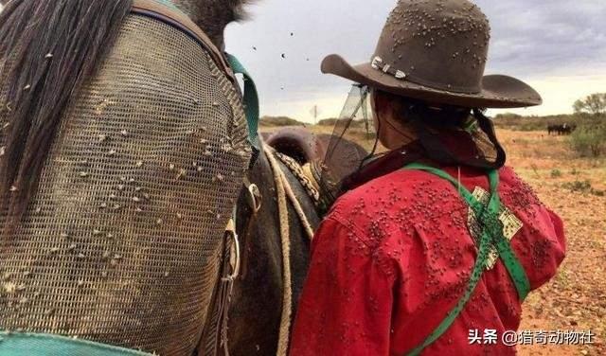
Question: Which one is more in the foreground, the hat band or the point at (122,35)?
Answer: point at (122,35)

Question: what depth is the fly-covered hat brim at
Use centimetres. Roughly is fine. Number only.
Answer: 160

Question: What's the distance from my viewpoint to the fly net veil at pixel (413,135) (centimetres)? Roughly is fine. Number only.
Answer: 166

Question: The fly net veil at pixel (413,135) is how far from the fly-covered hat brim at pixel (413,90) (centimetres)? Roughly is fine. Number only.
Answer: 10

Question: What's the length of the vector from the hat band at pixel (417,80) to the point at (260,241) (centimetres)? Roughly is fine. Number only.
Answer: 38

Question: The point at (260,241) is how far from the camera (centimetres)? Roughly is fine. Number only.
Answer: 162

